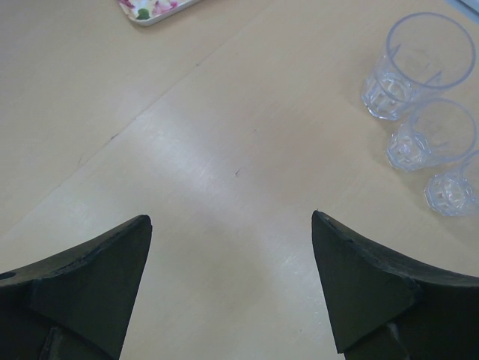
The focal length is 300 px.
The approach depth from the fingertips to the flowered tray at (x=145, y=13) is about 34.8 centimeters.
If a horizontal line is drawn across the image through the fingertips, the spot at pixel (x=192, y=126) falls above it.
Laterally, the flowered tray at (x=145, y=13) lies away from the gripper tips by 12.2 centimeters left.
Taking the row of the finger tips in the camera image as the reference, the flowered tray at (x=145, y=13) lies above it.
